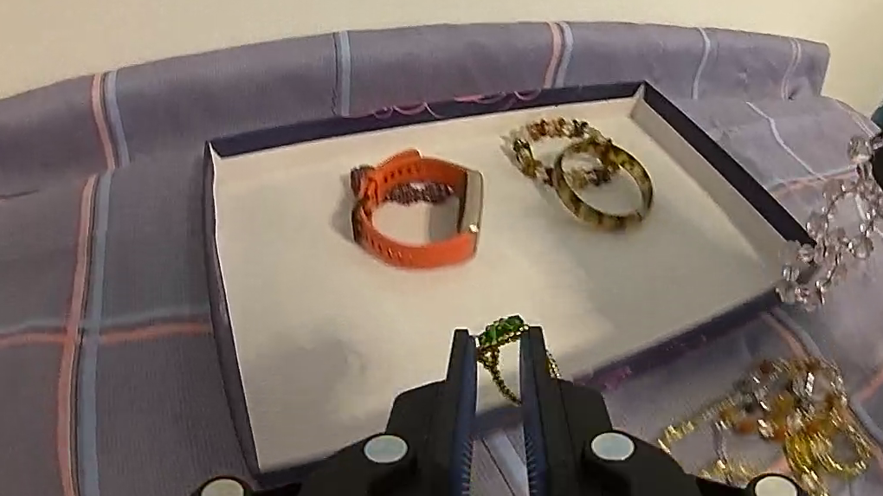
Question: I need the width of the orange watch at <405, 180>. In mm, please. Use a full sentence.
Answer: The true width of the orange watch at <405, 180> is 61 mm.

Question: For the log: distance between the bedsheet at <74, 427> and the orange watch at <405, 180>, in mm? Use a full sentence.
Answer: The direct distance between the bedsheet at <74, 427> and the orange watch at <405, 180> works out to 208 mm.

Question: I'd like the distance from the camera to the bedsheet at <74, 427>. In mm, please. Use a full sentence.
Answer: From where the picture was taken, the bedsheet at <74, 427> is about 151 mm away.

